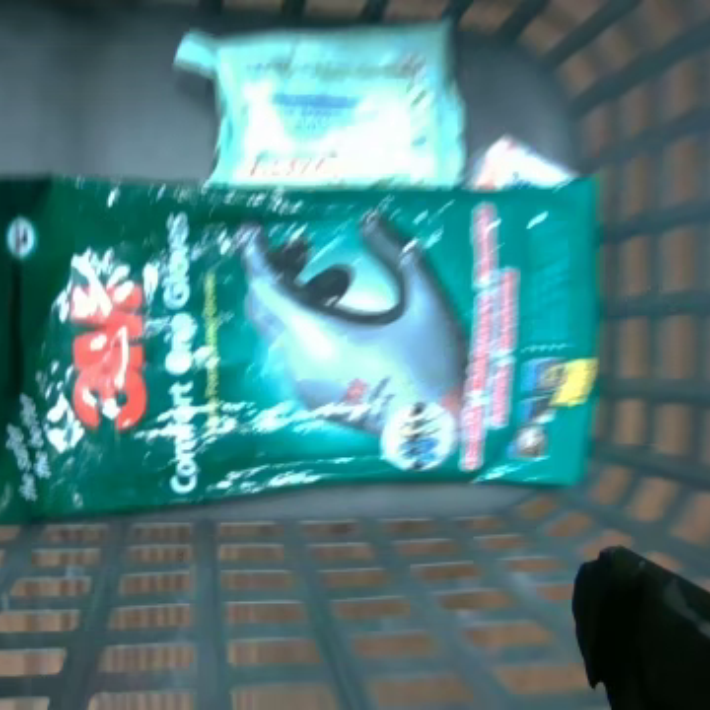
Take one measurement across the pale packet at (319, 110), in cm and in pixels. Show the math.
True size: about 11.1 cm
Opposite edges: (220, 115), (462, 103)
Size in the image = sqrt((462 - 220)^2 + (115 - 103)^2) = 242 px
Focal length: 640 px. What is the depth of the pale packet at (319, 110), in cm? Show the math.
Depth = focal length * true size / size in the image = 640 * 11.1 / 242 = 29.4 cm
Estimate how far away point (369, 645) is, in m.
0.195
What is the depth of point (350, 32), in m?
0.281
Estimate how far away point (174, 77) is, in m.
0.289
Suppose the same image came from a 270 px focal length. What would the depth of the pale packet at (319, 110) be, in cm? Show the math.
Depth = focal length * true size / size in the image = 270 * 11.1 / 242 = 12.4 cm
